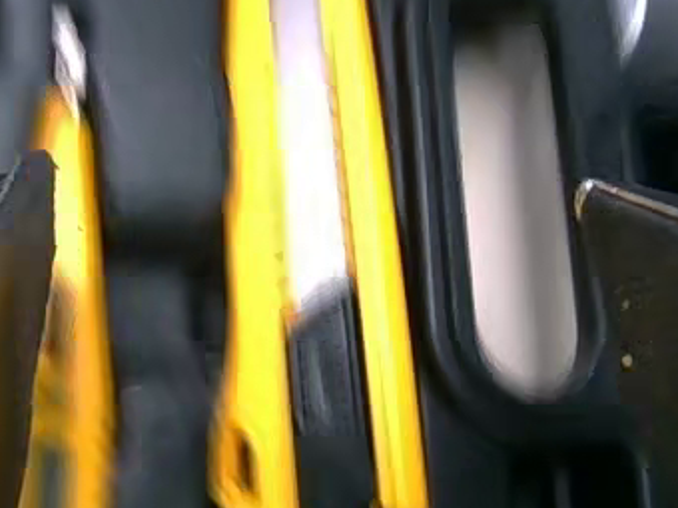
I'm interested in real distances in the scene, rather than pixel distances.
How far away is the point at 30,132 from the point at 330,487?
8.0 centimetres

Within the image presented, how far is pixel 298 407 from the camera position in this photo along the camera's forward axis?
0.447ft

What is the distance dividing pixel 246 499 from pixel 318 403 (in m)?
0.020

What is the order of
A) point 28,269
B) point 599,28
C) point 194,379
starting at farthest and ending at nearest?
point 599,28, point 194,379, point 28,269

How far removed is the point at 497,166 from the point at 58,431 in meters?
0.098

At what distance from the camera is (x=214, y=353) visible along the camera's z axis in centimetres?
13.5

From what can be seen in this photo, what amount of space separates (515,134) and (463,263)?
0.031 meters

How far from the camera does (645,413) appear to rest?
3.66 inches

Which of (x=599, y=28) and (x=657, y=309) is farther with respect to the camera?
(x=599, y=28)

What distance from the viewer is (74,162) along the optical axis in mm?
133

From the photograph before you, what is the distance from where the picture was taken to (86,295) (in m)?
0.127

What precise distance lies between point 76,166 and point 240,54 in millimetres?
39

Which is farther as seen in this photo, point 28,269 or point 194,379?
point 194,379

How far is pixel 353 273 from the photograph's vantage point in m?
0.144

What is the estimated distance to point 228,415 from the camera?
13.2 centimetres

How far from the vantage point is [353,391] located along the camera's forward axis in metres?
0.140

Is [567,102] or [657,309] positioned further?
[567,102]

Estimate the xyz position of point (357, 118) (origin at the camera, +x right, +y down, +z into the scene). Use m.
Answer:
(0.003, -0.026, 0.153)

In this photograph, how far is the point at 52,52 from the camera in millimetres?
139

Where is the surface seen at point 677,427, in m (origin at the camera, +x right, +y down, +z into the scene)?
(0.036, 0.018, 0.086)

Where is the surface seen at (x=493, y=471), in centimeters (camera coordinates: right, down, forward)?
(2.8, 3.9, 14.4)

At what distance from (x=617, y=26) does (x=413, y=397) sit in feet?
0.323

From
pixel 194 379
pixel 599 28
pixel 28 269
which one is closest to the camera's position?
pixel 28 269
